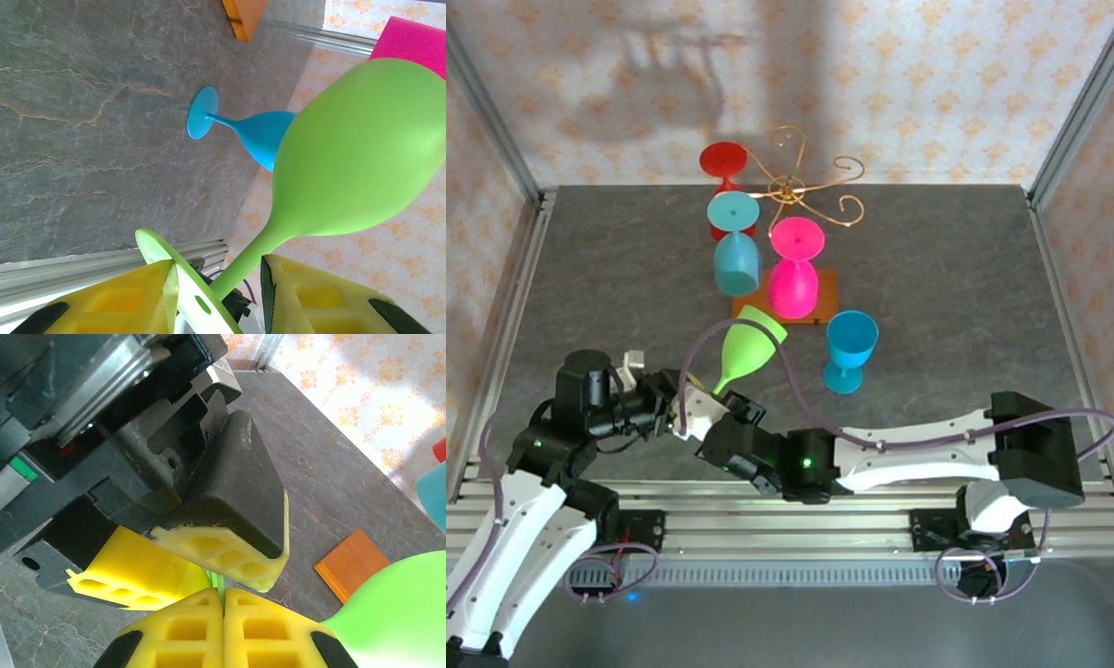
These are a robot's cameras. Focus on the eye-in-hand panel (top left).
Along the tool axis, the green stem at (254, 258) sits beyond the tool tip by 0.017 m.
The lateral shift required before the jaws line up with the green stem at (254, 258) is 0.013 m right.
